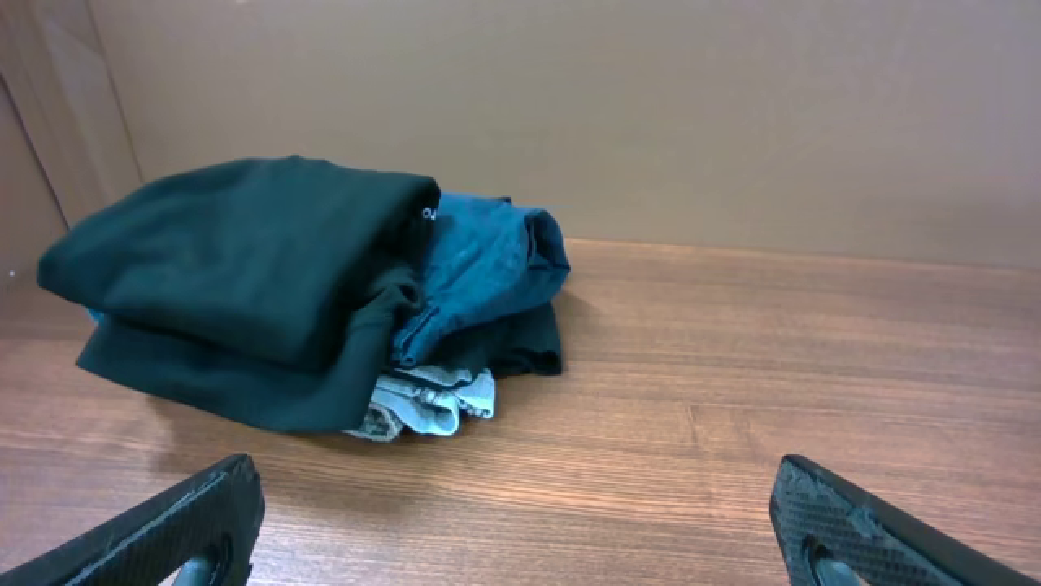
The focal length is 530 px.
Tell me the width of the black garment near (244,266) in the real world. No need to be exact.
9 in.
